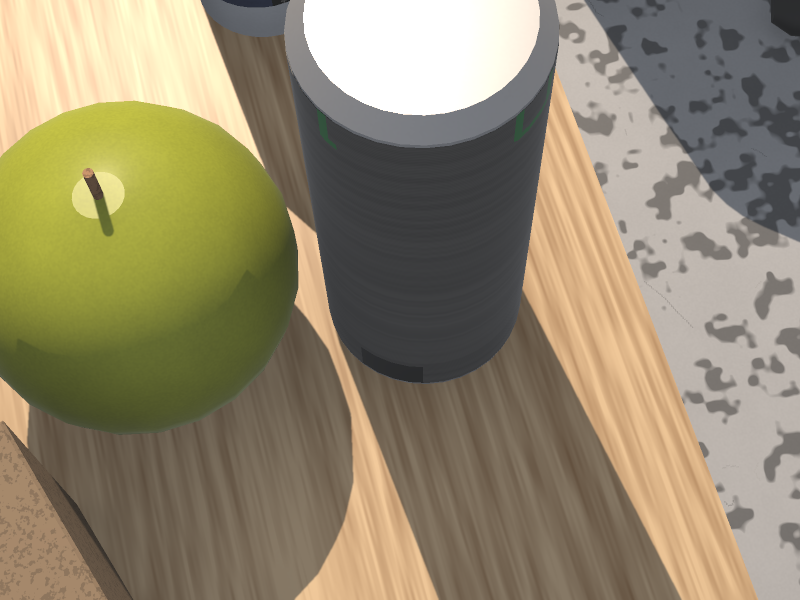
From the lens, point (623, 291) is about 38.1 centimeters away.
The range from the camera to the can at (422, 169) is 25.9 centimeters.
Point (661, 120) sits 40.4 centimeters from the camera.
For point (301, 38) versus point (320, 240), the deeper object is point (320, 240).
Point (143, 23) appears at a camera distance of 42.1 centimeters.
